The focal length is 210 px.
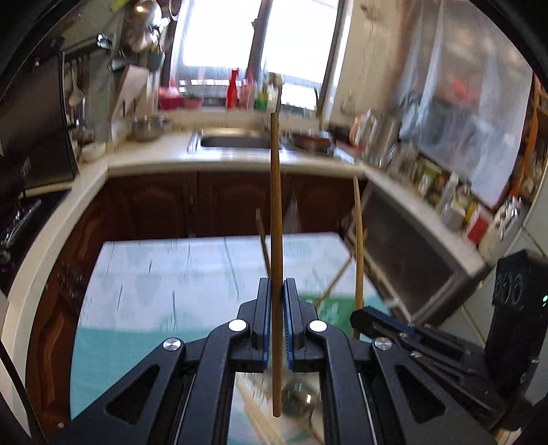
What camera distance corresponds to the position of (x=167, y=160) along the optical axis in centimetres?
62.2

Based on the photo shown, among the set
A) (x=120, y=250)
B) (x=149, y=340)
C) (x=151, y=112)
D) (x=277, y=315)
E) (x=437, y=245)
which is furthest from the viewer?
(x=151, y=112)

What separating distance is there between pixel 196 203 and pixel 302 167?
16.68 inches

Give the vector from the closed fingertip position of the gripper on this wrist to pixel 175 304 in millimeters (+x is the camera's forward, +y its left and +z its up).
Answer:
(217, 180, -99)

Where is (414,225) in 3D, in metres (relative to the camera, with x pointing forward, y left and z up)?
(0.630, -0.507, 0.024)

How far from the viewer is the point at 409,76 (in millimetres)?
773

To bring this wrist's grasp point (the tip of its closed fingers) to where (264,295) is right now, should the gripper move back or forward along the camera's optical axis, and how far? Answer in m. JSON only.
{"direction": "back", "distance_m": 0.039}

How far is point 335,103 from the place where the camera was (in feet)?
3.83

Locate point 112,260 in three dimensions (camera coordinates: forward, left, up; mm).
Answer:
(384, 369, -64)

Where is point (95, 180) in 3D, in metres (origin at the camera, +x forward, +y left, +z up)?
(0.472, 0.550, 0.162)

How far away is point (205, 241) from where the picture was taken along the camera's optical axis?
494 millimetres

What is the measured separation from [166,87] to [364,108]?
129.4 centimetres

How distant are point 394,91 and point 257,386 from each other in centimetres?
151.6

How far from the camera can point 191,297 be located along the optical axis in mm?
367

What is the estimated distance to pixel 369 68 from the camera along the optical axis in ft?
3.21

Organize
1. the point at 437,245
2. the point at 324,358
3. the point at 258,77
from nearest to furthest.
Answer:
the point at 324,358 → the point at 437,245 → the point at 258,77

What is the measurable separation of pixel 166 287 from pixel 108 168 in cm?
51.9

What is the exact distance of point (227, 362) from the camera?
0.06 metres

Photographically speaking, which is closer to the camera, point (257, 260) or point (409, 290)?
point (257, 260)

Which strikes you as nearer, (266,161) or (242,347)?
(242,347)

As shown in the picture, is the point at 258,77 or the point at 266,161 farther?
the point at 258,77

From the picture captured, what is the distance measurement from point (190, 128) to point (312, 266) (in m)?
1.00

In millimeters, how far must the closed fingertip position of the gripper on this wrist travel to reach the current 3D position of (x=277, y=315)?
35

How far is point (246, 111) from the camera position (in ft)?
3.52

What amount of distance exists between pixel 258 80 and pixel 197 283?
4.188 feet

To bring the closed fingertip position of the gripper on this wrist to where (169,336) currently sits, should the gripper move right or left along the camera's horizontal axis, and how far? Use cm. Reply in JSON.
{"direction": "left", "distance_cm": 17.3}

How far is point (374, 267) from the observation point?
83.4 cm
